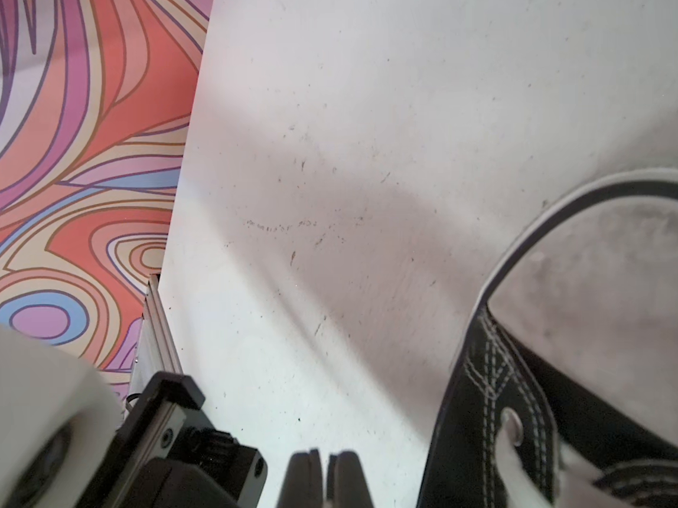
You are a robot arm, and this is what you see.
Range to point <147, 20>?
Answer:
496 mm
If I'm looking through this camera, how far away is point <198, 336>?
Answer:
448 mm
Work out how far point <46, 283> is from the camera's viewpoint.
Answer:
568 mm
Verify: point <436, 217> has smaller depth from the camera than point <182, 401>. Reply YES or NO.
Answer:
NO
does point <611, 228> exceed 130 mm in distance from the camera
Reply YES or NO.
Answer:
NO
